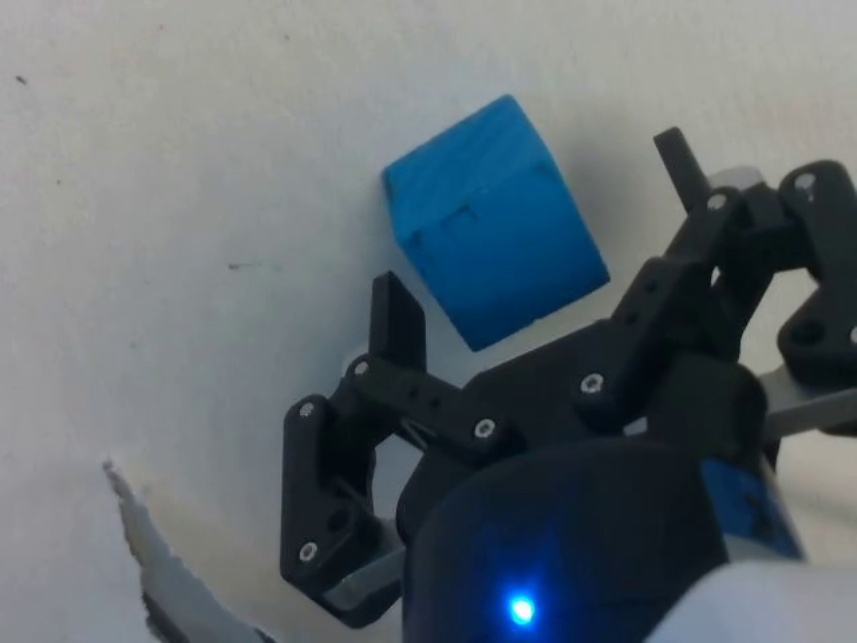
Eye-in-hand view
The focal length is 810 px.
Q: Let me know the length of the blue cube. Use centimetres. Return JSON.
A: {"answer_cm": 6.6}
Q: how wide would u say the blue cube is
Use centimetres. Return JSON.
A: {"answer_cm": 4.7}
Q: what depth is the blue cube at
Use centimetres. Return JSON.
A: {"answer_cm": 22.6}
